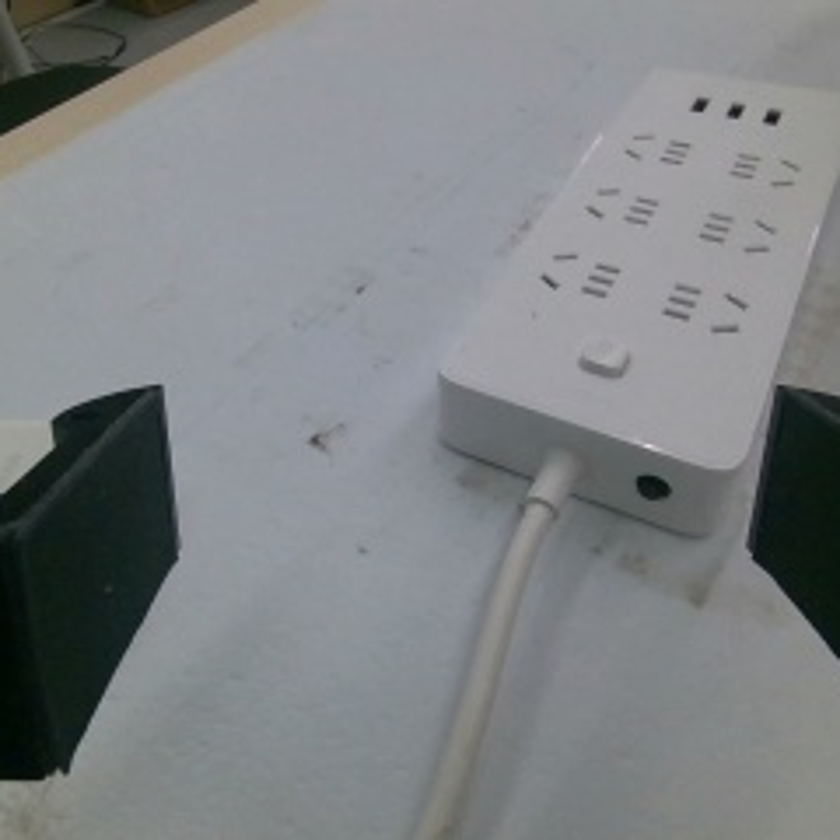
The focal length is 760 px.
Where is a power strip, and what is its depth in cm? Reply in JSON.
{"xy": [610, 365], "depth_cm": 21.0}
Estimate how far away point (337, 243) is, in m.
0.314
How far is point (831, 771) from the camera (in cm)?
16.6
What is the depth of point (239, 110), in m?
0.402
